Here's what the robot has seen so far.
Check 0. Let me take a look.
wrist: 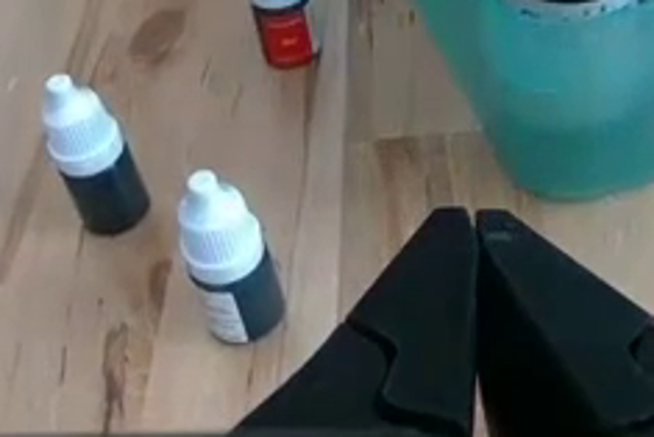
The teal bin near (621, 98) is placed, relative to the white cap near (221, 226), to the right in this shot.
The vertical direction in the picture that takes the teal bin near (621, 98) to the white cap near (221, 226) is down.
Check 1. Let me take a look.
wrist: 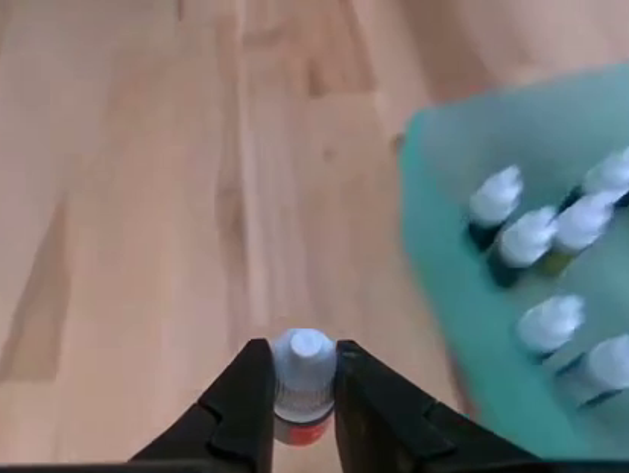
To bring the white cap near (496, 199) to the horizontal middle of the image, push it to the left.
